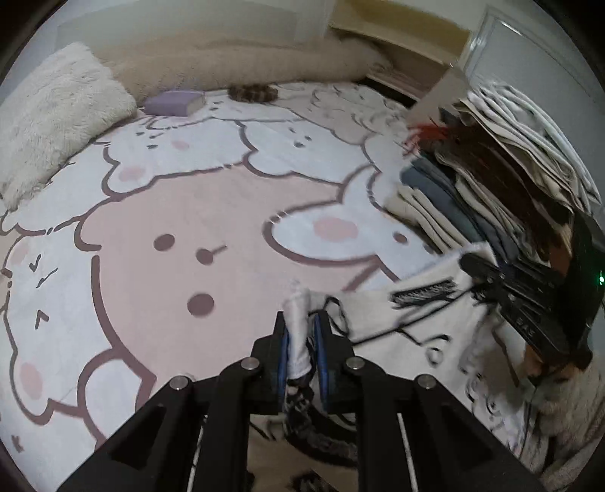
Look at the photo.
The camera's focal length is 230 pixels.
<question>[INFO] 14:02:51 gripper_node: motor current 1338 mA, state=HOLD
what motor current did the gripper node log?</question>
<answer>It logged a motor current of 1338 mA.</answer>
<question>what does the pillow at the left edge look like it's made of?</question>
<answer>fluffy faux fur or plush fabric</answer>
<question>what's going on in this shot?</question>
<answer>Two black grippers are handling a white printed garment on a bed with a cartoon-patterned cover, next to a stack of folded clothes.</answer>
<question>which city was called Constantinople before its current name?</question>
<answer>Istanbul was formerly called Constantinople.</answer>
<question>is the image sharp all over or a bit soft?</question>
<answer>It's a bit soft overall, with little fine detail and dark corners.</answer>
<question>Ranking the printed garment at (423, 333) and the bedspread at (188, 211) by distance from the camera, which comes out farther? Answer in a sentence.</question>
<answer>Depth comparison of the printed garment at (423, 333) and the bedspread at (188, 211): the farther is the bedspread.</answer>
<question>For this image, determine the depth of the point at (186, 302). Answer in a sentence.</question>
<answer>The range from the camera to the point at (186, 302) is 188 mm.</answer>
